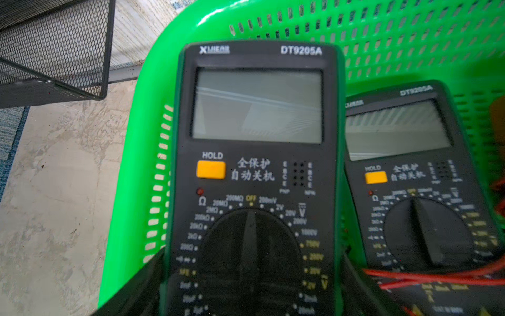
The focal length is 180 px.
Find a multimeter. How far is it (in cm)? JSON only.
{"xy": [225, 190], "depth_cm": 7.6}
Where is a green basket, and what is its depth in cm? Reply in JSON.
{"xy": [405, 41], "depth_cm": 13.1}
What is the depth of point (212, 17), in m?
0.13
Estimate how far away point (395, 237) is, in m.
0.12
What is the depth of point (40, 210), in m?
0.30
